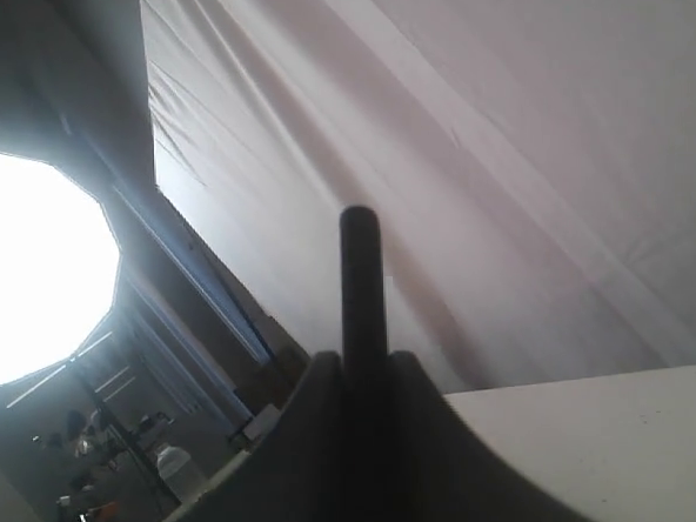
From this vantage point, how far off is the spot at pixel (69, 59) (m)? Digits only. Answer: 2.823
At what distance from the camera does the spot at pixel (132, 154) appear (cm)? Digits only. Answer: 294.1
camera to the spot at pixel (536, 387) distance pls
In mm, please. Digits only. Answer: 650
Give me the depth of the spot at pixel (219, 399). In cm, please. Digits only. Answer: 377.1
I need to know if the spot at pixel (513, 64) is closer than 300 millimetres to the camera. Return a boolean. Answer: False
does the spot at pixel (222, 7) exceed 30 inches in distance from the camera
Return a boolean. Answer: True
